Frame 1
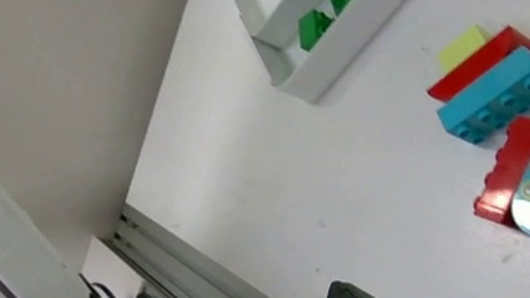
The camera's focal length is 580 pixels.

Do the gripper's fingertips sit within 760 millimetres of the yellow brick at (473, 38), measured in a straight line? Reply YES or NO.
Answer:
YES
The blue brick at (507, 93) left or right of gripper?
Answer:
right
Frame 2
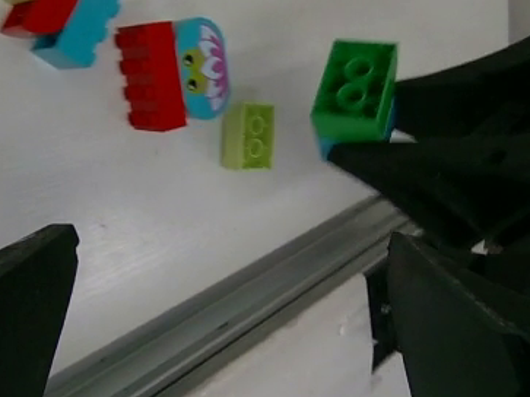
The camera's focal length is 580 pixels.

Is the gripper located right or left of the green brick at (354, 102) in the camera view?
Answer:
left
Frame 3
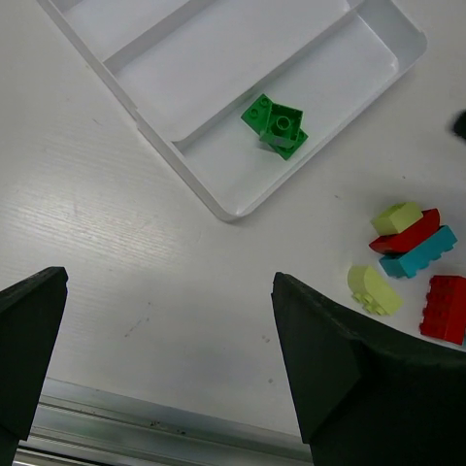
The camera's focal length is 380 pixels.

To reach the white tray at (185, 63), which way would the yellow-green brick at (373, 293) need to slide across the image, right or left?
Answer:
left
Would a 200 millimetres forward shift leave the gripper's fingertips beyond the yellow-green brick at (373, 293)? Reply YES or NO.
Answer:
YES
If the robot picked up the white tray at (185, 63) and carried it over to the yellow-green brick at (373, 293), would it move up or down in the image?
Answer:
down
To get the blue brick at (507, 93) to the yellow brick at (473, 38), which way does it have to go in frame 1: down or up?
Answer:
up
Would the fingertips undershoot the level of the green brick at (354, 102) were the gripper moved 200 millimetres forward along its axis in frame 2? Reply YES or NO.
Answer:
NO
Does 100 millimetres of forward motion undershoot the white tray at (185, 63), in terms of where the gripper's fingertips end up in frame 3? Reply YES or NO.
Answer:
YES
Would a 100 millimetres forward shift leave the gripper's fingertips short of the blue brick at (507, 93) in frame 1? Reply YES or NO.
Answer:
YES
